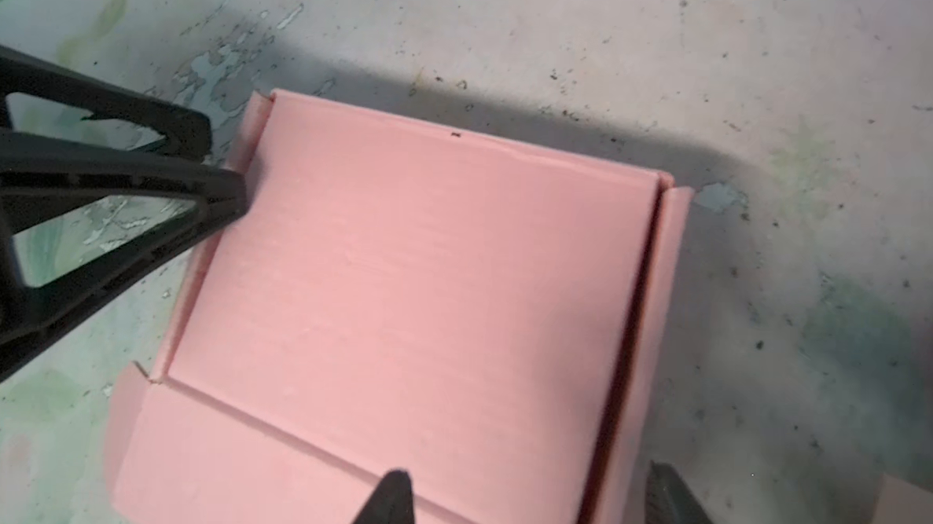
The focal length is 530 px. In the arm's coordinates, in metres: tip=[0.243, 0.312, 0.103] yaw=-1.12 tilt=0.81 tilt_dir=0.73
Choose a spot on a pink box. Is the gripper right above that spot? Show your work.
Pink box: pixel (422, 319)
Where the gripper would land: (571, 455)
Offset right in the picture: about -0.044 m
Offset up in the picture: about 0.035 m
Picture right, in the arm's axes = (cos(yaw), sin(yaw)) = (cos(-1.12), sin(-1.12)) = (0.436, -0.900)
Picture up, in the arm's axes = (-sin(yaw), cos(yaw)) = (0.900, 0.436)
Move = offset right * picture right + offset up * picture up = -0.044 * (0.436, -0.900) + 0.035 * (0.900, 0.436) = (0.012, 0.055) m
Target = tip + move = (0.243, 0.312) + (0.012, 0.055) = (0.255, 0.367) m
Length of the move = sqrt(0.012^2 + 0.055^2) = 0.056 m
Lined up (within 0.02 m)? 0.056 >= 0.02, so no
